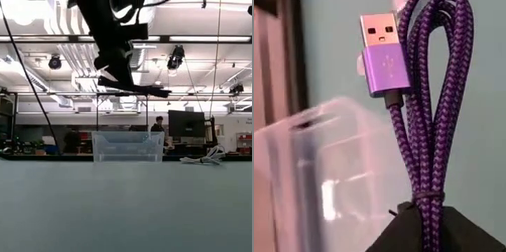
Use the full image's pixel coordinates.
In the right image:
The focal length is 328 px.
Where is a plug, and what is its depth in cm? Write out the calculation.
Location: (380, 52)
Opposite edges: (364, 57), (401, 49)
Apparent span = sqrt((401 - 364)**2 + (57 - 49)**2) = 38 px
Real span ~ 1.2 cm
Distance = focal length * real span / apparent span = 328 * 1.2 / 38 = 10.4 cm
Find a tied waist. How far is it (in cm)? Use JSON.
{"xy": [427, 202], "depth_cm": 9.7}
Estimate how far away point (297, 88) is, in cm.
37.2
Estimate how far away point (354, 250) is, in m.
0.337
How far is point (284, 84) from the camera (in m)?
0.378
